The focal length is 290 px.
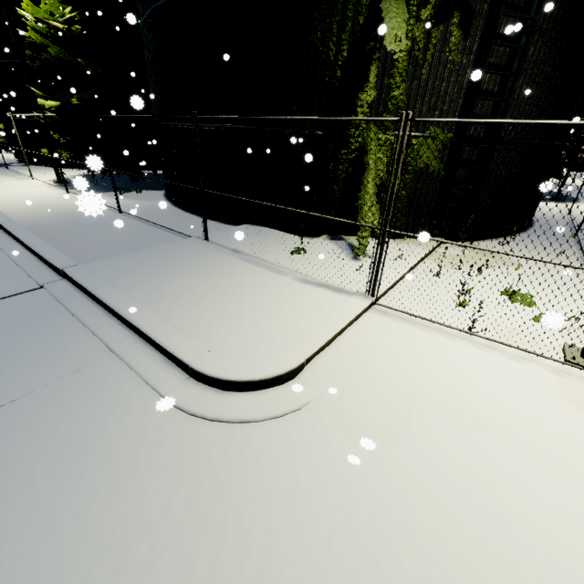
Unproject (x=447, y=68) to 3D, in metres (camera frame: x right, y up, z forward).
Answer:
(3.73, 5.35, 7.00)

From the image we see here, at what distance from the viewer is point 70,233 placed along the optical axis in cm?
905

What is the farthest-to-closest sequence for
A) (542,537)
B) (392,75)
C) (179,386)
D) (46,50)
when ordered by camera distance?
(46,50) > (392,75) > (179,386) > (542,537)

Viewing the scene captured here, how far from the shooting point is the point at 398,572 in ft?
7.30

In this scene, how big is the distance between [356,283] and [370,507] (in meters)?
4.08

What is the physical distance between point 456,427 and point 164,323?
4.12 metres

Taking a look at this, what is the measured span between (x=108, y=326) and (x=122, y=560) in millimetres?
3310

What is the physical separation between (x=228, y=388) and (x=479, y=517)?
277 centimetres

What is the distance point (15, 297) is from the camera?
5469 mm

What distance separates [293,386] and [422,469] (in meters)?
1.56

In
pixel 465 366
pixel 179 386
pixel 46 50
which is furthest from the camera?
pixel 46 50

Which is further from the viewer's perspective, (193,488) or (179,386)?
(179,386)

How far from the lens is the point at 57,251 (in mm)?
6738

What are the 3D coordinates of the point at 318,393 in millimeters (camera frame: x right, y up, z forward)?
(336, -1271, 3646)

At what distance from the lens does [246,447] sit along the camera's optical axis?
3.06m

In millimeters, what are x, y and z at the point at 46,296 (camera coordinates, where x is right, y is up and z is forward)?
(-4654, -78, 5547)

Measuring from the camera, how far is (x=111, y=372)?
3.89 meters

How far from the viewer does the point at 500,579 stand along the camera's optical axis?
221 centimetres

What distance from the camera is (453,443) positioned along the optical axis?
3203mm

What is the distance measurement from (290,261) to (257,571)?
5536mm

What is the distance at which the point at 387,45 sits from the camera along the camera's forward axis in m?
5.67

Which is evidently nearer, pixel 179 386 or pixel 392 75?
pixel 179 386

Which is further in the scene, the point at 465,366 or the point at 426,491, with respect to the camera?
the point at 465,366
